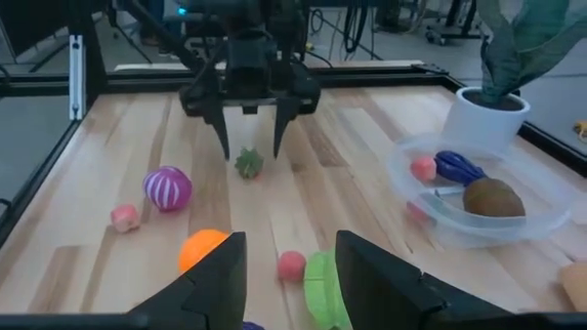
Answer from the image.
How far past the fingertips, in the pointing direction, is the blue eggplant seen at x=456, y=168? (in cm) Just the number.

29.9

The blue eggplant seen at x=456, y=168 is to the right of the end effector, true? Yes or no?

yes

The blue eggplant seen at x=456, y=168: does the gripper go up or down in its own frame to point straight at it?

down

